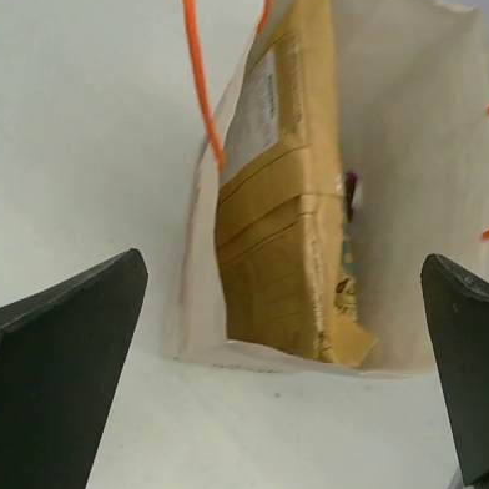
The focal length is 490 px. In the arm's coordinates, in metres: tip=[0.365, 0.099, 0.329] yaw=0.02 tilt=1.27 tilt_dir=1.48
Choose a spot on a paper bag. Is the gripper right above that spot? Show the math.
Paper bag: pixel (416, 56)
Spot straight below the gripper: (167, 346)
Offset right in the picture ≈ 0.113 m
Offset up in the picture ≈ 0.169 m
Picture right, in the arm's axes = (cos(yaw), sin(yaw)) = (cos(0.02), sin(0.02)) = (1.000, 0.020)
Picture up, in the arm's axes = (-sin(yaw), cos(yaw)) = (-0.020, 1.000)
Move = offset right · picture right + offset up · picture up = 0.113 · (1.000, 0.020) + 0.169 · (-0.020, 1.000) = (0.110, 0.171) m
New position = tip + move = (0.365, 0.099) + (0.110, 0.171) = (0.475, 0.270) m
Length of the move = √(0.110² + 0.171²) = 0.203 m
Lined up (within 0.02 m)? 0.203 ≥ 0.02, so no
